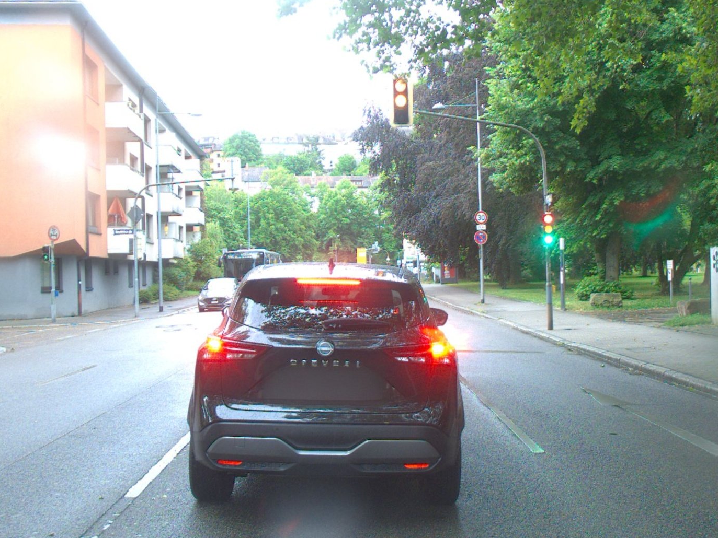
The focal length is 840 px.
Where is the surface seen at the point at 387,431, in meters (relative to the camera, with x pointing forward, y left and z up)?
(5.04, -0.17, -0.92)

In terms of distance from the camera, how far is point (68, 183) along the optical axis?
33.5 metres

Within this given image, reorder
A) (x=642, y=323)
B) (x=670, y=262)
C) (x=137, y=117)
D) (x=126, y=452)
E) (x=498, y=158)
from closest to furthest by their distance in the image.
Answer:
(x=126, y=452)
(x=642, y=323)
(x=498, y=158)
(x=670, y=262)
(x=137, y=117)

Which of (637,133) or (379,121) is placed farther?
(379,121)

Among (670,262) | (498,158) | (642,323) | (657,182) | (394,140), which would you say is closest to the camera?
(642,323)

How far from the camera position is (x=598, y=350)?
1715cm

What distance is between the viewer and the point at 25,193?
3338cm

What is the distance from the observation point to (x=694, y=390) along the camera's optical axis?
11.6m

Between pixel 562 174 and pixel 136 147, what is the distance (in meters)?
23.4

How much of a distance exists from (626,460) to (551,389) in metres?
4.60

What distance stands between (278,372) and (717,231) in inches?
1156

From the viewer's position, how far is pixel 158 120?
2110 inches

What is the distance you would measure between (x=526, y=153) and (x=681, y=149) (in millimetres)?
5706

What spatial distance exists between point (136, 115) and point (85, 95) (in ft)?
38.8

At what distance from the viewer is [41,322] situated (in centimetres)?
3263

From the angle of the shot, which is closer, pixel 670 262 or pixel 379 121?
pixel 670 262

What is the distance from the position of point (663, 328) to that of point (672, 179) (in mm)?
15146

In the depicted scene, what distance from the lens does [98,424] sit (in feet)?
29.2

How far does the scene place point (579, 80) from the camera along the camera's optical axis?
55.8ft

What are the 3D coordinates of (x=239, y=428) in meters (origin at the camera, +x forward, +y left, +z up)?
(5.06, 0.72, -0.91)

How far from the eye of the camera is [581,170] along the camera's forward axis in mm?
33143

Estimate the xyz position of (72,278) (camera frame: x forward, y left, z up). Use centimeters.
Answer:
(3486, 1176, -39)

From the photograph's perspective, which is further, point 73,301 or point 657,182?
point 73,301
